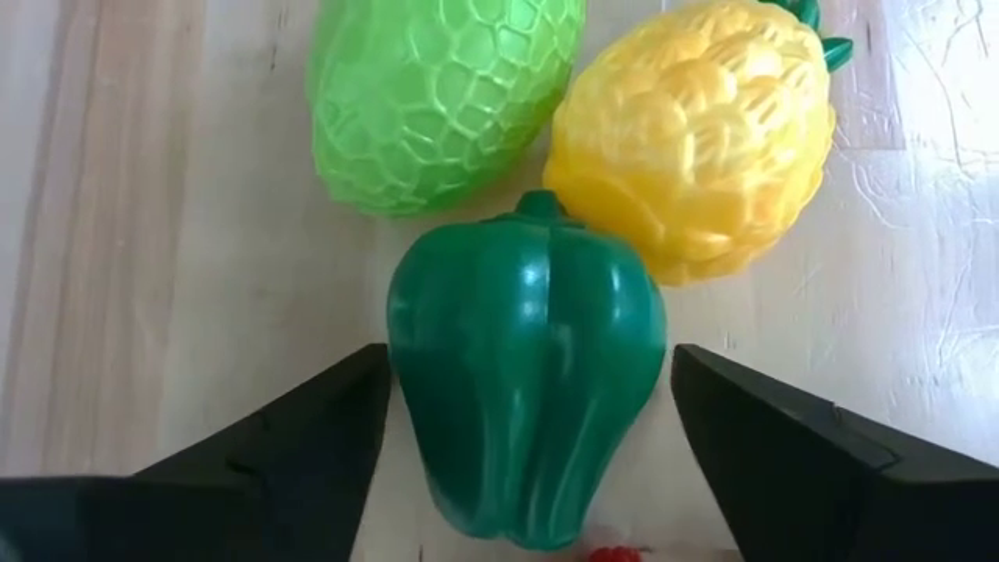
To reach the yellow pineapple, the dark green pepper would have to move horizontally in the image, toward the right.
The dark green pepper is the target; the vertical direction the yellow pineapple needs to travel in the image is down.
